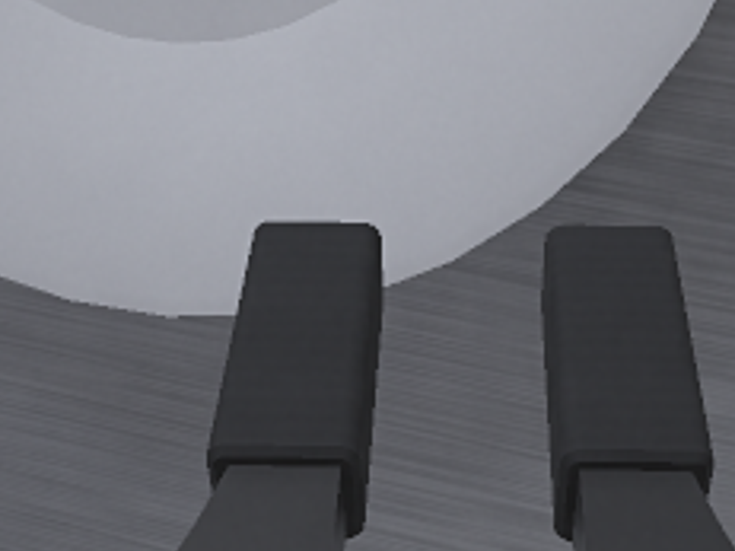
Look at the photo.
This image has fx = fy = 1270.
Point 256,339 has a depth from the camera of 8.2 centimetres.
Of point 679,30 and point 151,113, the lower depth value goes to point 679,30.
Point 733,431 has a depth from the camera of 17.9 centimetres.
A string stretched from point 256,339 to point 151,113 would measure 10.2 centimetres.
